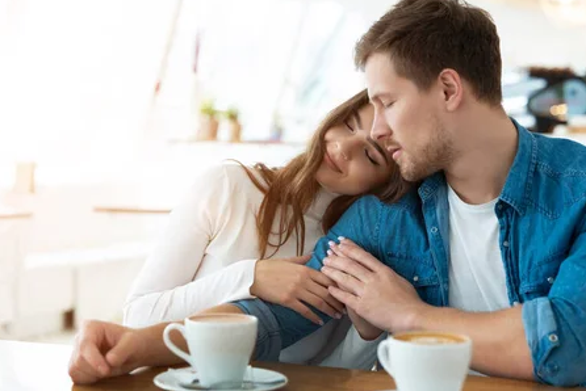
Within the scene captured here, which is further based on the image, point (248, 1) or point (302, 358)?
point (248, 1)

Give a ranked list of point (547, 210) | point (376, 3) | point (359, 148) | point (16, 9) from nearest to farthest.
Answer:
point (547, 210), point (359, 148), point (16, 9), point (376, 3)

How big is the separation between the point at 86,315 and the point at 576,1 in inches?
193

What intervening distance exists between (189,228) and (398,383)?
1.06m

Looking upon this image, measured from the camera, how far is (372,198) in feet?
6.34

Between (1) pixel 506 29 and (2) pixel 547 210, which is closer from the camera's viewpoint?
(2) pixel 547 210

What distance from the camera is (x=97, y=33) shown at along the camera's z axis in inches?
306

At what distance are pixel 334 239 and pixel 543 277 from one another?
394 millimetres

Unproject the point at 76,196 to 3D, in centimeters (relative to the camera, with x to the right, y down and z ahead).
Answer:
(-157, 0, 725)

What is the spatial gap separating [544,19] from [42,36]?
6.00 meters

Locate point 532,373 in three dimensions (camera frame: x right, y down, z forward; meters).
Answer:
(0.35, 0.26, 1.48)

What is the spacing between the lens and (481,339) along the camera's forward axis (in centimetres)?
151

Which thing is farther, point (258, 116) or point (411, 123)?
point (258, 116)

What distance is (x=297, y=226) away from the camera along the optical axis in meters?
2.11

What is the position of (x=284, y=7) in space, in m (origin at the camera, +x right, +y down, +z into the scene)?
(-0.09, -1.91, 10.22)

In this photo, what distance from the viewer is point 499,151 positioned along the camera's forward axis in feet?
6.09

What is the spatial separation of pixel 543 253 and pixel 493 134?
27 cm

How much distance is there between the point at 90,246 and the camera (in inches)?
291

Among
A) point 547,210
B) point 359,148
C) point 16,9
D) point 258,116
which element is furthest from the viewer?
point 258,116

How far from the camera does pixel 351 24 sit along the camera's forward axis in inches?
443

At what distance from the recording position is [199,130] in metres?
8.23

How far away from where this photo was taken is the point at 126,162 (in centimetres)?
835

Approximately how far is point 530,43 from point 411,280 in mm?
10148
